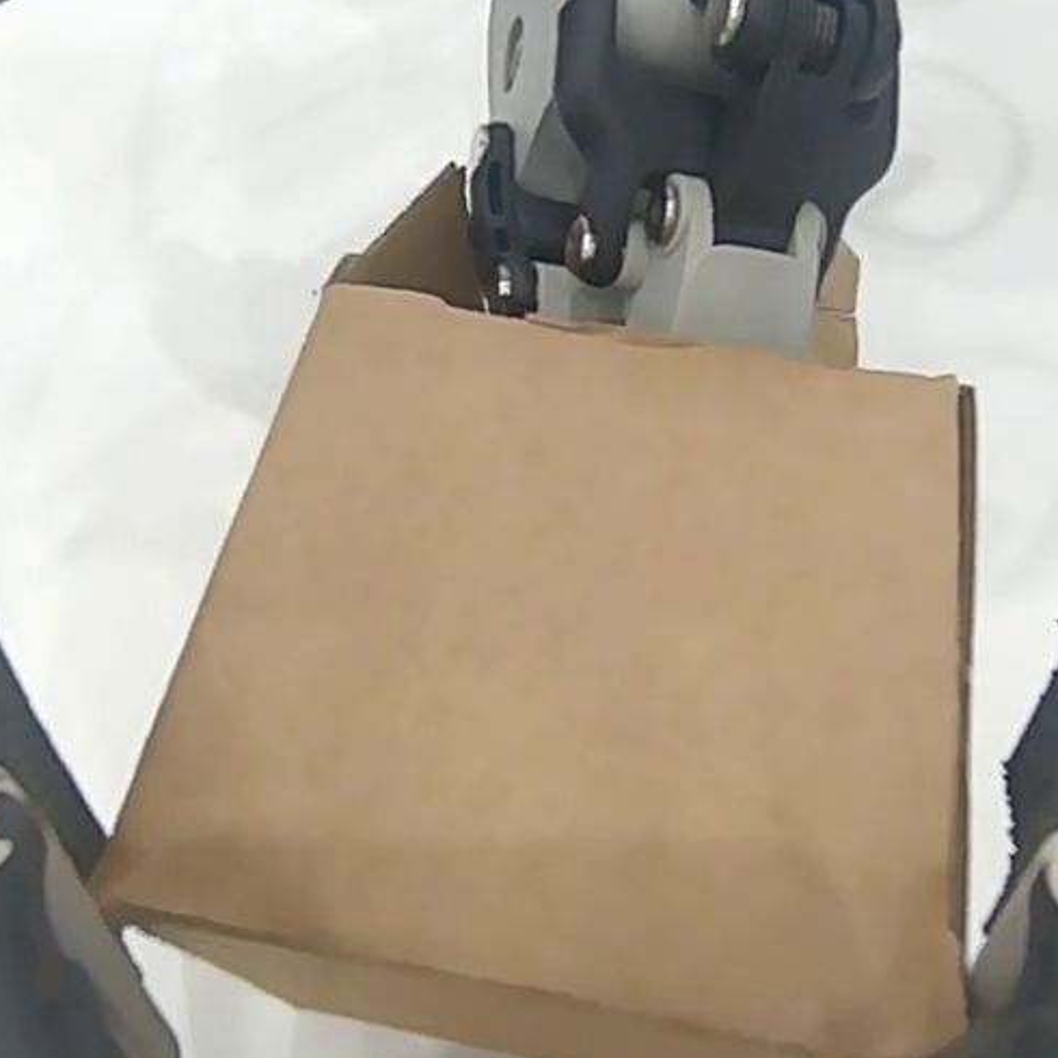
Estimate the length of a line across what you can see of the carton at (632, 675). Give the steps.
Physical span ≈ 7.9 cm
Edge pixels: (184, 654), (967, 691)
Span in pixels = √((967 − 184)² + (691 − 654)²) = 784 px
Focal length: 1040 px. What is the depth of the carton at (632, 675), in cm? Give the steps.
Distance from the camera = focal length × physical span / span in pixels = 1040 × 7.9 / 784 = 10.5 cm
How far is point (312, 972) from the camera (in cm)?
10.2
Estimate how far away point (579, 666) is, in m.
0.102
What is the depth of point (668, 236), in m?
0.127
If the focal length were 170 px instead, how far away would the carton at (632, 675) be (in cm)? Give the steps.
Distance from the camera = focal length × physical span / span in pixels = 170 × 7.9 / 784 = 1.7 cm
